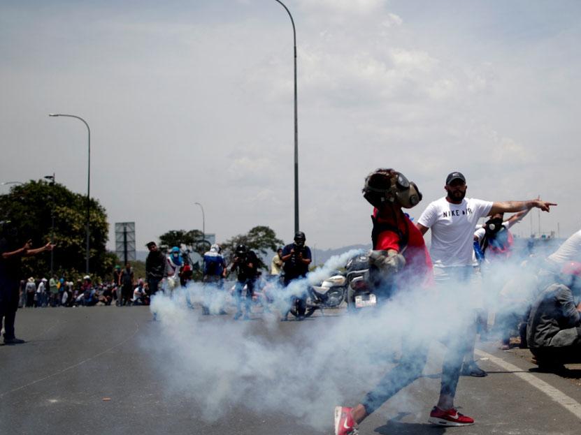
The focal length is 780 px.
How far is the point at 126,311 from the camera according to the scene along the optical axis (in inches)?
1019

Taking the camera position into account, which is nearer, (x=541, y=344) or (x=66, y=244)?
(x=541, y=344)

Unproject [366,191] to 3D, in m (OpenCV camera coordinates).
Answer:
(0.52, -0.18, 5.34)

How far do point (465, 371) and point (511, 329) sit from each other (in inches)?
112

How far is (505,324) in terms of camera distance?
34.8 ft

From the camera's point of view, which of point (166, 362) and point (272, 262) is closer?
point (166, 362)

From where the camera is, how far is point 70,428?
613 cm

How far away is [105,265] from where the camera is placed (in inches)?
3149

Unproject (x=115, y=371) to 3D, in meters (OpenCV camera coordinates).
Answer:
(-1.95, 1.73, 9.17)

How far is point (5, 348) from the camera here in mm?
12439

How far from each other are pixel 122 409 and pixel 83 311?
21.0 metres

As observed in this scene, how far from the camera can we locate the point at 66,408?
23.0 feet

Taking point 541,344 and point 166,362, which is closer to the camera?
point 541,344

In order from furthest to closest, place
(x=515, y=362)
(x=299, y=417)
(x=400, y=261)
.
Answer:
(x=515, y=362) → (x=299, y=417) → (x=400, y=261)

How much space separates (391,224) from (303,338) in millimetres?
6588

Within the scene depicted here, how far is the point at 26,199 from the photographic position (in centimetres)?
7654

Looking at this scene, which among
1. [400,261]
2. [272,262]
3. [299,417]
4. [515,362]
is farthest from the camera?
[272,262]

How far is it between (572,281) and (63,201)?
2892 inches

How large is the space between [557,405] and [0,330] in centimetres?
988

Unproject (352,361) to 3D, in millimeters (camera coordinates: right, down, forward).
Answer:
(698, 1593, 8695)

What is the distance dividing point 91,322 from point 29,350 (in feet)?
23.4

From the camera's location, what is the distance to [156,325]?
16.8 m
